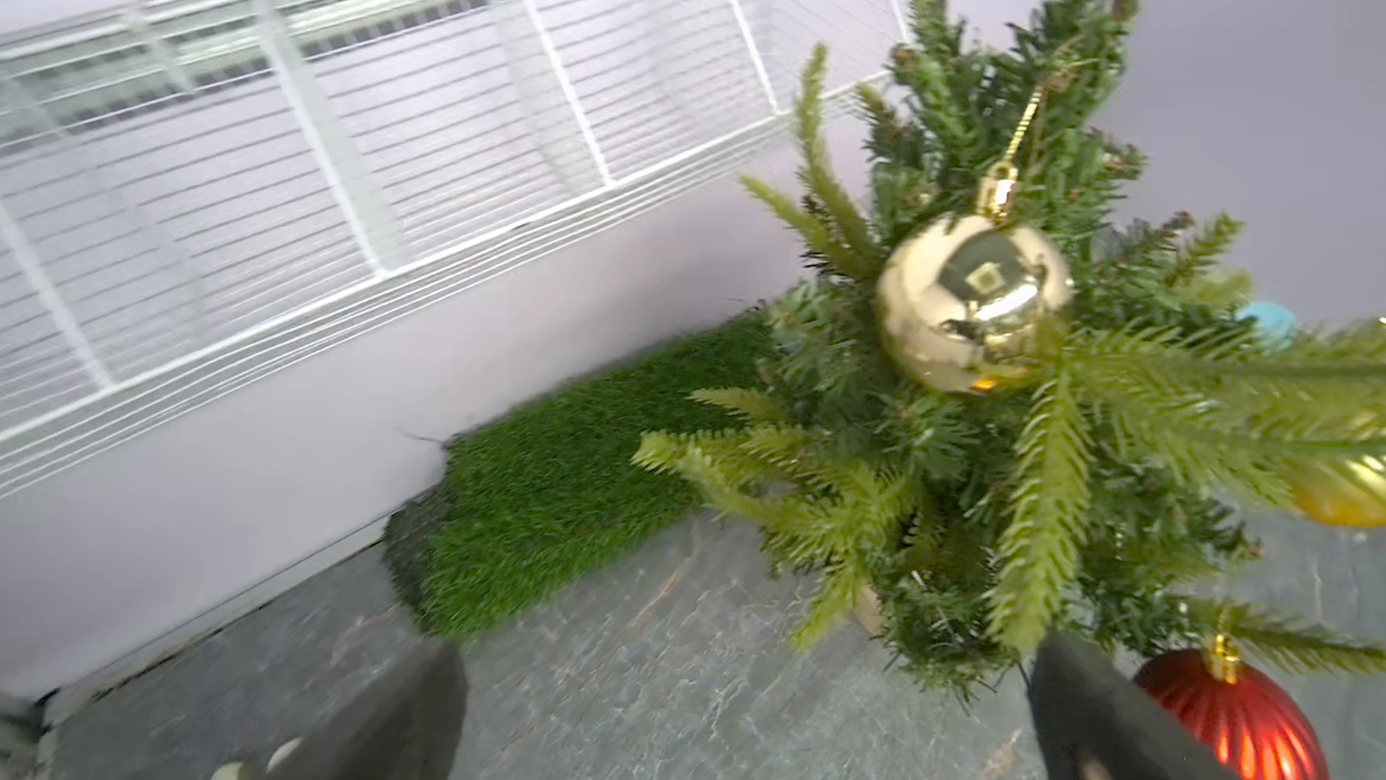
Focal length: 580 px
Query: Measure the gold bauble at (977, 276) to the red bauble at (1240, 714), straight line. Report lengths in cm.
Result: 16.7
Query: What distance separates the red bauble at (1240, 714) from the camera? Report lengths in cm.
Result: 19.3
Query: How about the gold bauble at (977, 276), does it exceed 2 centimeters across? (yes/no)
Result: Yes.
Query: How far away does the gold bauble at (977, 276) sit from the point where this was shot? Report lengths in cm.
Result: 17.1
